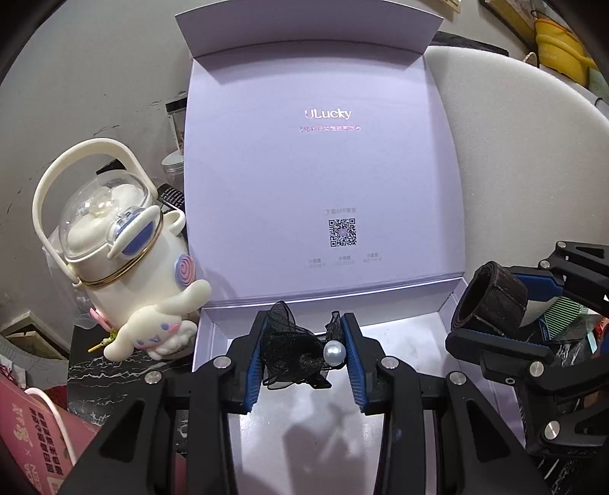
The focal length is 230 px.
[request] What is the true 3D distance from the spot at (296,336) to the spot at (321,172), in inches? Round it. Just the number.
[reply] 4
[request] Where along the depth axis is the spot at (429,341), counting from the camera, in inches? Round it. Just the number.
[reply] 7
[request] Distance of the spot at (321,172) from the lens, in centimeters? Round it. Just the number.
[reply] 15
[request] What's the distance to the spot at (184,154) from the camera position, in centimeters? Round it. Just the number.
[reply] 15
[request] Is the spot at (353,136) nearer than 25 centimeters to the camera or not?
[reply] yep
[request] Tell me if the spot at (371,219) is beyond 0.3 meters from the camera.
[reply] nope
